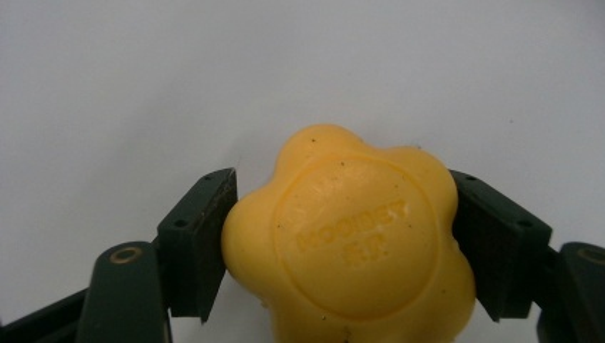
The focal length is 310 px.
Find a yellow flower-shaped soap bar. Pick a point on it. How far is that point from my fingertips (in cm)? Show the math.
Where the fingertips would meet: pixel (330, 189), depth: about 11.2 cm
Yellow flower-shaped soap bar: pixel (341, 250), depth: about 6.7 cm
Forward = object depth - fingertip depth = 6.7 - 11.2 = -4.5 cm
Right of the fingertips: about -0.2 cm
Down from the fingertips: about 1.1 cm
Straight-line distance = sqrt(forward^2 + right^2 + down^2) = sqrt((-4.5)^2 + (-0.2)^2 + 1.1^2) = 4.6 cm
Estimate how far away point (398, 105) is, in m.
0.131
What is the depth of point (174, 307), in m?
0.069
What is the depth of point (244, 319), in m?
0.114
